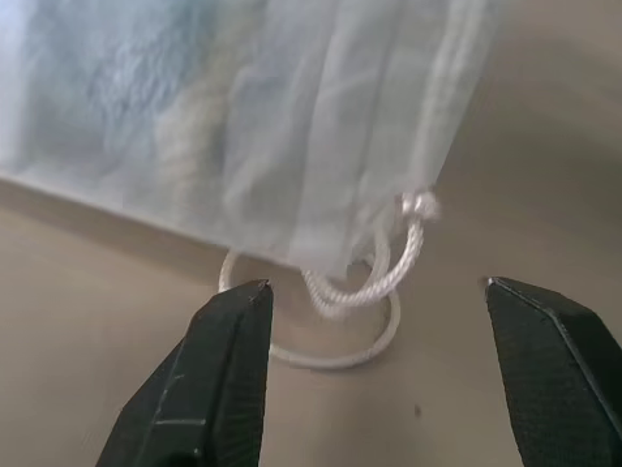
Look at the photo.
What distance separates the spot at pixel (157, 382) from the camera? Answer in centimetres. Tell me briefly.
6.7 centimeters from the camera.
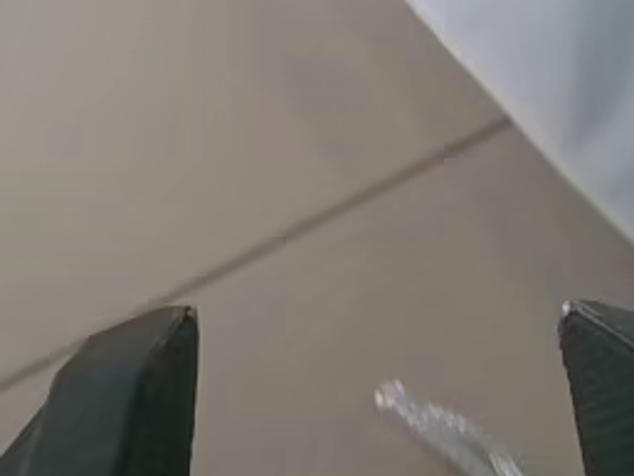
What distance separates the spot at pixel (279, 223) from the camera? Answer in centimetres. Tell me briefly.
21.3 centimeters from the camera.
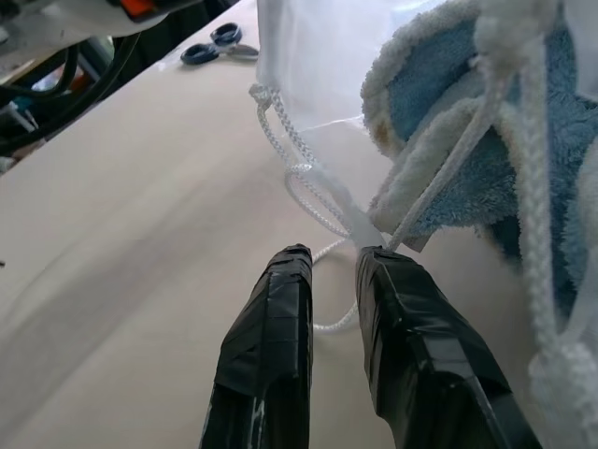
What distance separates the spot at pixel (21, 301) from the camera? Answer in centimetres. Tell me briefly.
27.7 centimeters from the camera.
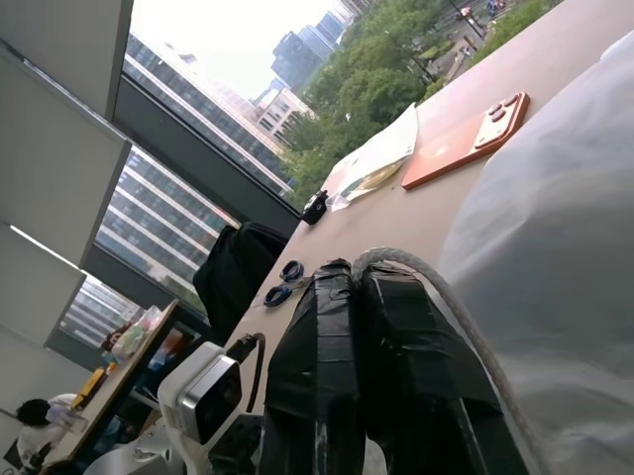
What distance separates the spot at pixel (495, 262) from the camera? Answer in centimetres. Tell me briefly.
21.1 centimeters from the camera.
